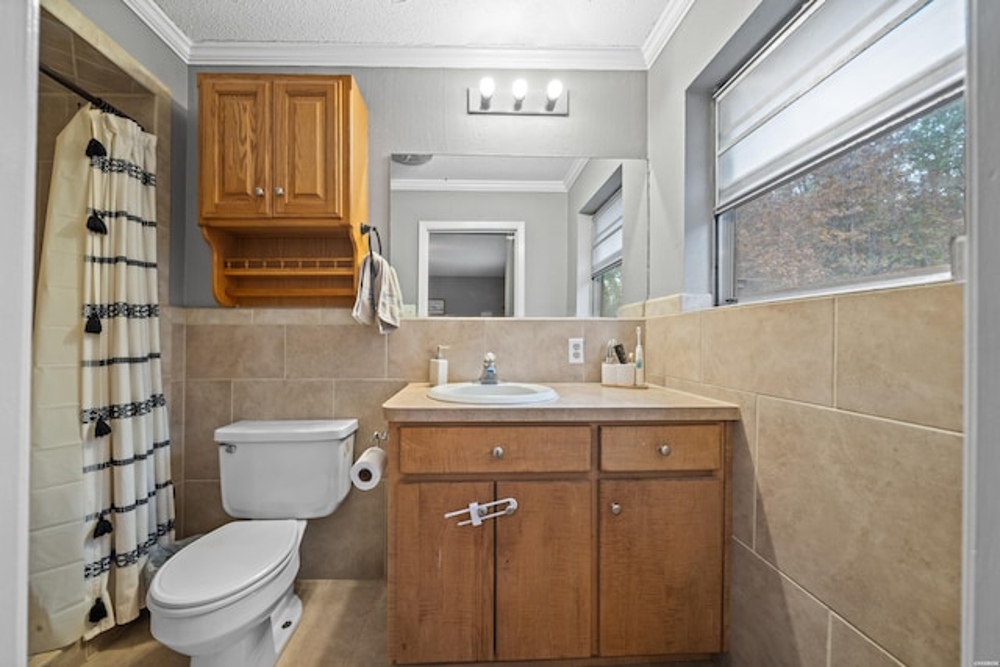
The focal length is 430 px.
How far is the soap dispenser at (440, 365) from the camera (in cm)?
184.5
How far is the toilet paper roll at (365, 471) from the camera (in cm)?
143.8
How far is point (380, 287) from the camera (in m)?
1.77
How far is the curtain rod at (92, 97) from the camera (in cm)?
141.7
